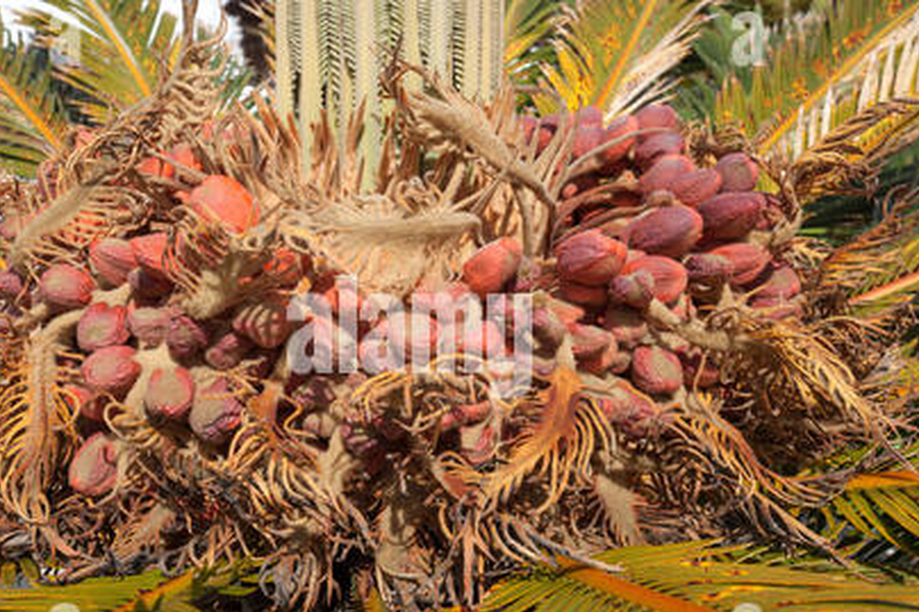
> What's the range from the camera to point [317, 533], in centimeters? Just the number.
45.5
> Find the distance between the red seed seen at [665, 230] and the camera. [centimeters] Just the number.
47.7
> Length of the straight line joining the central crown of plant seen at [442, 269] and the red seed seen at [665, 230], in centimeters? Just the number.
11.1
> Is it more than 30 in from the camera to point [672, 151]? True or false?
False
